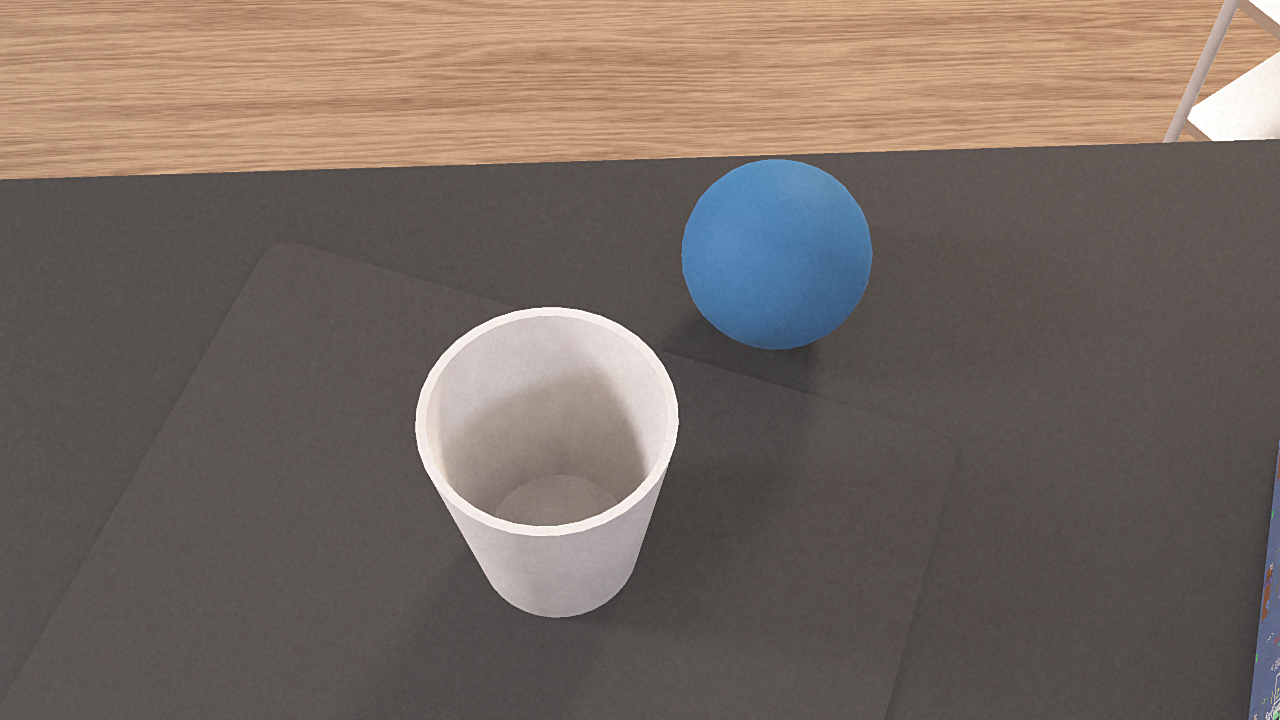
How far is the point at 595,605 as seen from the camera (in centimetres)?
52.0

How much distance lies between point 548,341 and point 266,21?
1.394m

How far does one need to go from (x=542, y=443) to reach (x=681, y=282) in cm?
9.8

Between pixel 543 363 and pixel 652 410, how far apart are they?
0.040 metres

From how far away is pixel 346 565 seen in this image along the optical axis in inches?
20.94

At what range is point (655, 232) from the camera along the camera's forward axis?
1.991 feet

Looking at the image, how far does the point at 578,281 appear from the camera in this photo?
59.5cm

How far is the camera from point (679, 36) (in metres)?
1.766

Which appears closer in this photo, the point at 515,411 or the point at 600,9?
the point at 515,411

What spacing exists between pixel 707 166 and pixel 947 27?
1.229 meters

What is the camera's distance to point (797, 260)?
1.731ft

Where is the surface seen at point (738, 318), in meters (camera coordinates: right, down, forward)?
(0.033, -0.014, 0.541)

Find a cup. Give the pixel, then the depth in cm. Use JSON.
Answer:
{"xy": [549, 452], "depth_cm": 53.5}

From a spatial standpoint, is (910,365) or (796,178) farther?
(910,365)

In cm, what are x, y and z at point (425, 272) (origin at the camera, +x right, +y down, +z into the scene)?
(-8.0, -3.3, 59.7)

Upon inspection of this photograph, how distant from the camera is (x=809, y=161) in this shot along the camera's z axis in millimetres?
625

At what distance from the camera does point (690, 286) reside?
1.817 ft

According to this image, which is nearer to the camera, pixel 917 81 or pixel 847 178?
pixel 847 178
